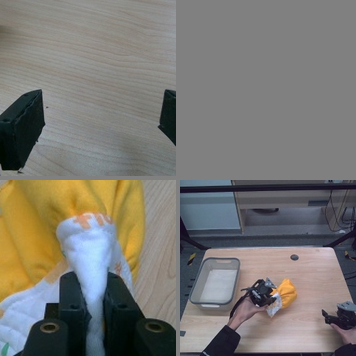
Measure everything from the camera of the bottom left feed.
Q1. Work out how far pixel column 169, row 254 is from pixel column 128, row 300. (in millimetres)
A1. 158 mm

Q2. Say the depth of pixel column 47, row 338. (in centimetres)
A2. 7 cm

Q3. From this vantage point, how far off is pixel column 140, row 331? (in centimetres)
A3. 7 cm

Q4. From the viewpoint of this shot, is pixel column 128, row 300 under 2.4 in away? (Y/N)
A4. N

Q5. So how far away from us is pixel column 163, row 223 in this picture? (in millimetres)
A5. 240 mm

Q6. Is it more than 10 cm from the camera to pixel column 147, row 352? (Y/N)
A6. N

